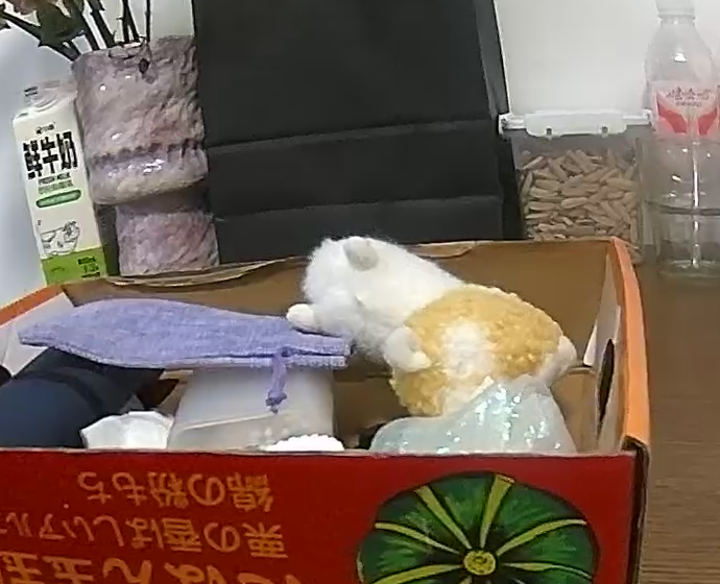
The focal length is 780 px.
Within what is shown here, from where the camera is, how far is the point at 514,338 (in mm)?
258

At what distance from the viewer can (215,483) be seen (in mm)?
188

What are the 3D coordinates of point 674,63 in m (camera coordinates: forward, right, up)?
(0.614, 0.264, 0.209)

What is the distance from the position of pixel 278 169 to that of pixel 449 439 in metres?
0.485

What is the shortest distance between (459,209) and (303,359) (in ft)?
1.120

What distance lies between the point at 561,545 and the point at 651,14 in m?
0.604

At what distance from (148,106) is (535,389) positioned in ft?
1.806

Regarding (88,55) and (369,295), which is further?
(88,55)

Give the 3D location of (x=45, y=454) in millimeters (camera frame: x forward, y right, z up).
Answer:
(202, -88, -42)

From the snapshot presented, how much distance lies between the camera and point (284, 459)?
0.180 m

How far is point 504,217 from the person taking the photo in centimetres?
61.4

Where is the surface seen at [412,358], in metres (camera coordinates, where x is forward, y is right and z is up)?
(0.255, 0.017, -0.022)

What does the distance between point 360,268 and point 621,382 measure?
141 millimetres

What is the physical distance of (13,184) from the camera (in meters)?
0.886

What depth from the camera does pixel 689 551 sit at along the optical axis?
0.761ft

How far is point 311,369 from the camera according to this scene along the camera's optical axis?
0.308 m

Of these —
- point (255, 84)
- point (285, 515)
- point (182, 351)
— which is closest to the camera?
point (285, 515)

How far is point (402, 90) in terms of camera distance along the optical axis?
61.5 cm

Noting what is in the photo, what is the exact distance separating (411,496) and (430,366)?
0.085m

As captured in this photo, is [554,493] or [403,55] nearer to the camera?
[554,493]

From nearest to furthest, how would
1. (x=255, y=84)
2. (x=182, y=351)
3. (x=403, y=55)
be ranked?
(x=182, y=351)
(x=403, y=55)
(x=255, y=84)

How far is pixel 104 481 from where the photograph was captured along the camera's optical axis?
0.653 feet

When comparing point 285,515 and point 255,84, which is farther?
point 255,84
